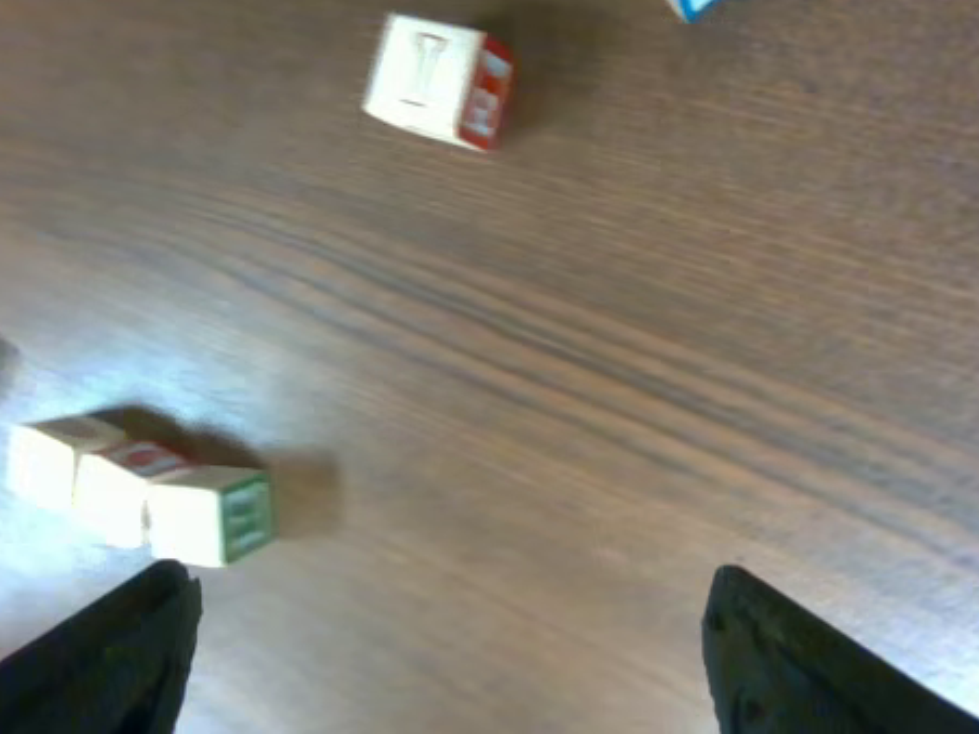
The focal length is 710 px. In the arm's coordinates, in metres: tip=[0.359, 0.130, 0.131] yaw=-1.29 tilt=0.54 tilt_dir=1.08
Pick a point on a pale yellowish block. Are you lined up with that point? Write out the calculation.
Pale yellowish block: pixel (50, 442)
Where the gripper would land: (623, 430)
Offset right in the picture ≈ -0.225 m
Offset up in the picture ≈ -0.018 m
Picture right, in the arm's axes = (cos(yaw), sin(yaw)) = (cos(-1.29), sin(-1.29)) = (0.277, -0.961)
Picture up, in the arm's axes = (-sin(yaw), cos(yaw)) = (0.961, 0.277)
Move = offset right × picture right + offset up × picture up = -0.225 × (0.277, -0.961) + (-0.018) × (0.961, 0.277) = (-0.080, 0.211) m
New position = tip + move = (0.359, 0.130) + (-0.080, 0.211) = (0.279, 0.341) m
Length of the move = √((-0.080)² + 0.211²) = 0.226 m
Lined up (within 0.02 m)? 0.226 ≥ 0.02, so no
